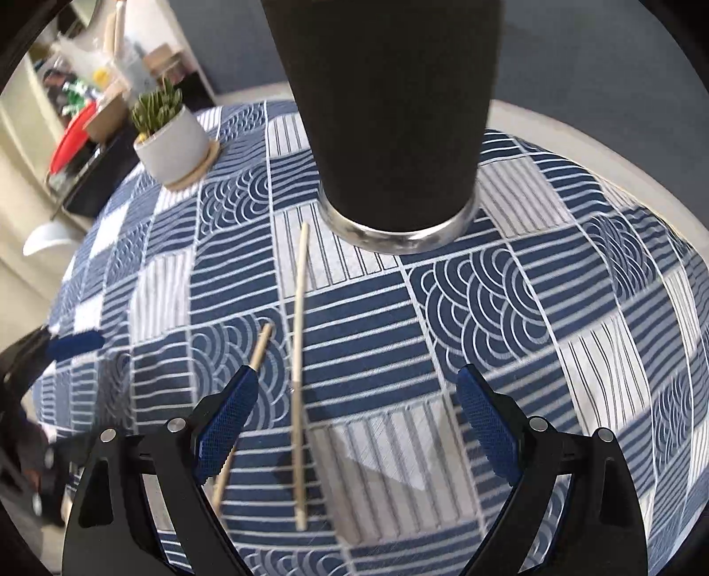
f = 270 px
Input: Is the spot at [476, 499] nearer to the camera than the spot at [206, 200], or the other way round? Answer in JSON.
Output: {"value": "spot at [476, 499]"}
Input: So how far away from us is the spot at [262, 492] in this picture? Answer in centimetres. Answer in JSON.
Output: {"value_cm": 11.6}
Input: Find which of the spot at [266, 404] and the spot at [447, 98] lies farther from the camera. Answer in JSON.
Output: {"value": "spot at [266, 404]"}
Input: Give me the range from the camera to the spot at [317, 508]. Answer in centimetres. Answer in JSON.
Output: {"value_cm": 11.0}
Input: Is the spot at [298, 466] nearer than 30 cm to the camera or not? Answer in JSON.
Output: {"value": true}
